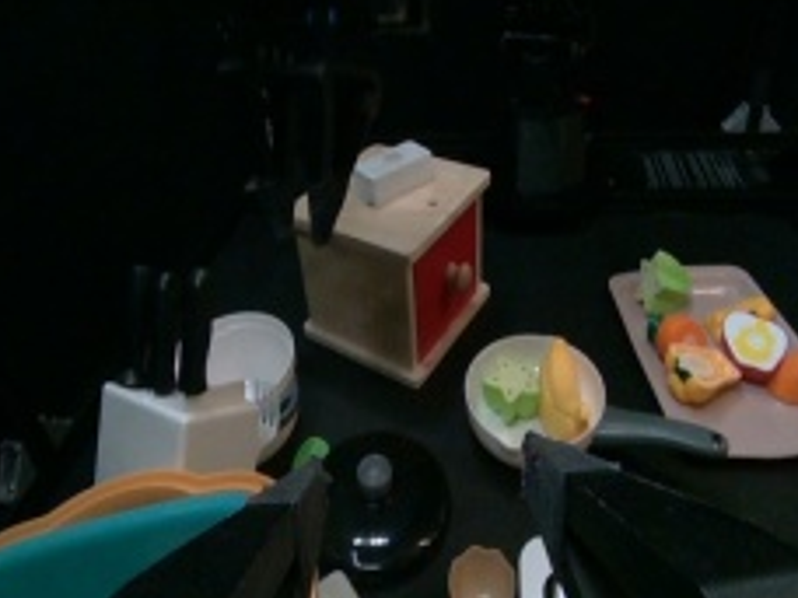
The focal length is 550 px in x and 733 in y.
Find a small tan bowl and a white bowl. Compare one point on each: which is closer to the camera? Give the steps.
Small tan bowl: pixel (481, 582), depth ~ 35.9 cm
White bowl: pixel (505, 442), depth ~ 42.4 cm
Compare the depths: 35.9 < 42.4
Answer: small tan bowl
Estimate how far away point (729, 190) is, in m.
0.675
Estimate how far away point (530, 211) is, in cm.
67.1
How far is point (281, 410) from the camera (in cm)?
45.2
